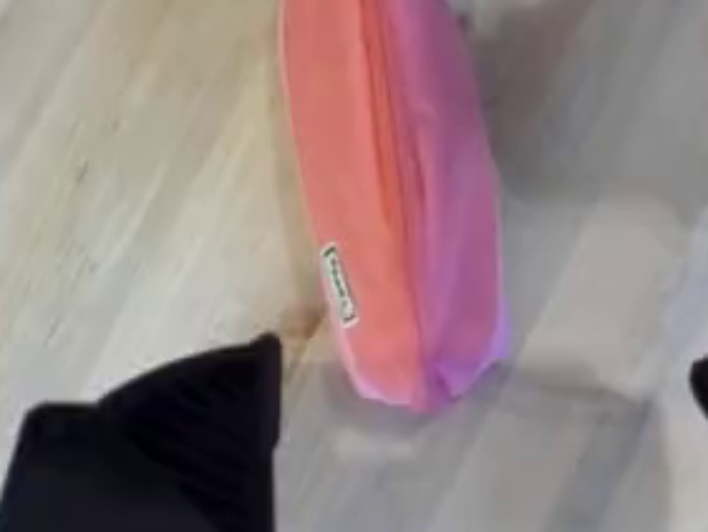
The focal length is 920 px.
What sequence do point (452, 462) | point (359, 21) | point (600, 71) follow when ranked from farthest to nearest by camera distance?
1. point (600, 71)
2. point (452, 462)
3. point (359, 21)

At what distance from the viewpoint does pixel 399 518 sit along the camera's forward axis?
1.412 feet

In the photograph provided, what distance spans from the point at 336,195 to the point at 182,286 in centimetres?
10.9

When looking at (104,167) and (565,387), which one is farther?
(104,167)

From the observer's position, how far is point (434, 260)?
1.212 ft

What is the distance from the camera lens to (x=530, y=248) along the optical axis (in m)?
0.454

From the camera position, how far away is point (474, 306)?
0.382 meters

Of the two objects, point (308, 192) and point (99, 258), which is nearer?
point (308, 192)

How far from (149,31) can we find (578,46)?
0.721 feet

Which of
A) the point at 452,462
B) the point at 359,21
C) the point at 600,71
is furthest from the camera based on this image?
the point at 600,71

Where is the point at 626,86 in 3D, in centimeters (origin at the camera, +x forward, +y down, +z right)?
(46.8, -8.7, 13.2)

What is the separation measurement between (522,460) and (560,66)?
194 millimetres

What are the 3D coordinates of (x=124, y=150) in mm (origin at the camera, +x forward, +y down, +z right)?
(474, -60, -120)

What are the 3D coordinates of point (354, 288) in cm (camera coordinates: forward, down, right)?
(39.1, 1.0, 0.0)

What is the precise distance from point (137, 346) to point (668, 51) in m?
0.300

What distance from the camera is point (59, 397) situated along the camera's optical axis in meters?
0.450

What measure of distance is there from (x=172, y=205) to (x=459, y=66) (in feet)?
0.519

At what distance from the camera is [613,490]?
0.429 meters

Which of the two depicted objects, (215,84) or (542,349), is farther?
(215,84)

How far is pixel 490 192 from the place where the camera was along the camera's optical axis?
1.327 feet

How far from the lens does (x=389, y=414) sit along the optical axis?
1.444 ft

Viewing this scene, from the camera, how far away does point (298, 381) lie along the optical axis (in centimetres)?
44.5

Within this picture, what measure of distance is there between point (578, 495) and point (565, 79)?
0.664ft
